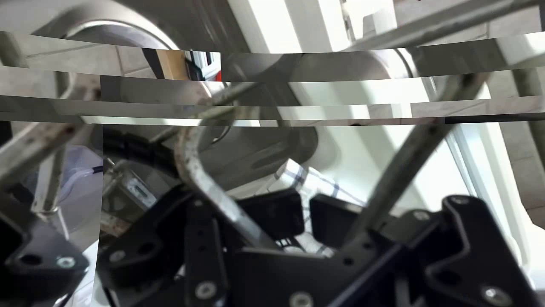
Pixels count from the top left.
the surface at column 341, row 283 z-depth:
7 centimetres.
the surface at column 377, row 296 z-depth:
8 centimetres.
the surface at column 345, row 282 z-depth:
8 centimetres.
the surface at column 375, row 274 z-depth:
8 centimetres.
